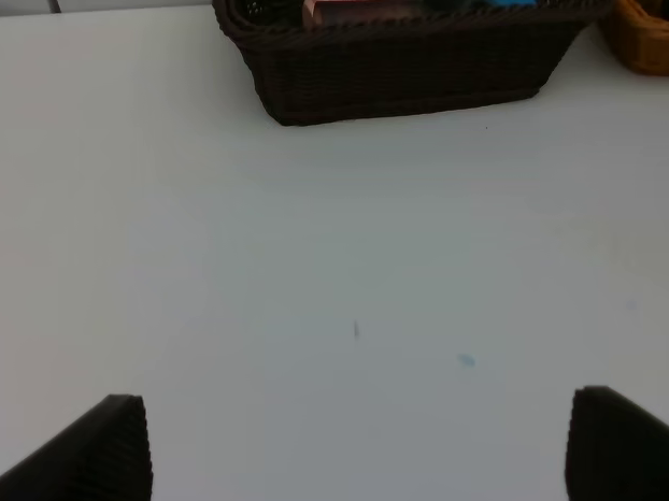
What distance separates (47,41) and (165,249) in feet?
0.860

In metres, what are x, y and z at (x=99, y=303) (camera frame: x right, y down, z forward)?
(-0.153, 0.035, 0.427)

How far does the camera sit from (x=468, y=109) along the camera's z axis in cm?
54.3

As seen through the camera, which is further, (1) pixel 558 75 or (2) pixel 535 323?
(1) pixel 558 75

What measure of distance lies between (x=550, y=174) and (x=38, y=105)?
0.410 metres

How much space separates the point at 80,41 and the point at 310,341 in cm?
36.3

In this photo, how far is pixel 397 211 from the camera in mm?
478

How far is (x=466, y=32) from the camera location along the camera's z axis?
18.57 inches

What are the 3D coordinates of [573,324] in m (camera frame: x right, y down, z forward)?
(0.154, 0.047, 0.424)

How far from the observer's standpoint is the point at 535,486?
0.363 metres

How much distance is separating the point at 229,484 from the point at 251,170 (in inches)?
9.23

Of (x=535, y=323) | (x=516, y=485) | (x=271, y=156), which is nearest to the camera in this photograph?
(x=516, y=485)

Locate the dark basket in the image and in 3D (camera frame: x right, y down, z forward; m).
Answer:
(409, 68), at (0.056, -0.137, 0.493)

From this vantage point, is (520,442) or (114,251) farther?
(114,251)

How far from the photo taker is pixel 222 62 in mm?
570

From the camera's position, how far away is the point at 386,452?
37.2cm

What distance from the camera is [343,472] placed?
0.365 meters

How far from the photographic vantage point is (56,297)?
0.429 metres
